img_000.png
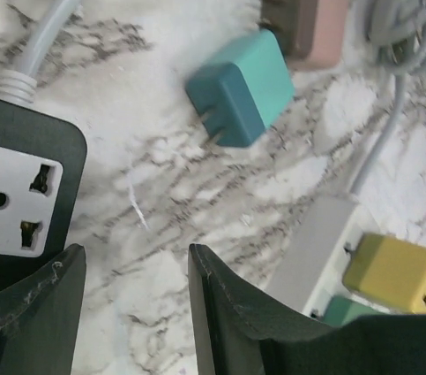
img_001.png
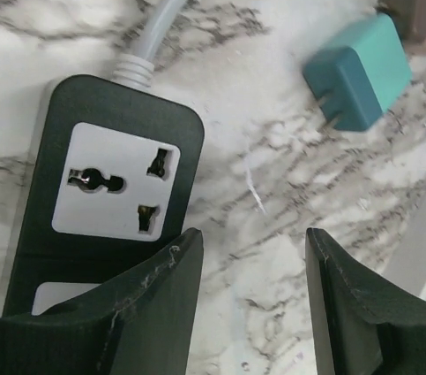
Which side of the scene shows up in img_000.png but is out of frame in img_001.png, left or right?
right
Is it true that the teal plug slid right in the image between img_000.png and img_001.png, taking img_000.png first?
yes
